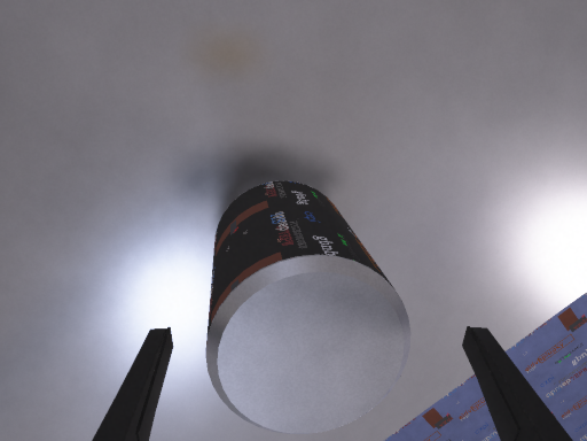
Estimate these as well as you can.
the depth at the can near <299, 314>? That's 156 millimeters.
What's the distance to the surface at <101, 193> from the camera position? Looks like 244 millimeters.
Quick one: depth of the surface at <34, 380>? About 274 millimeters.
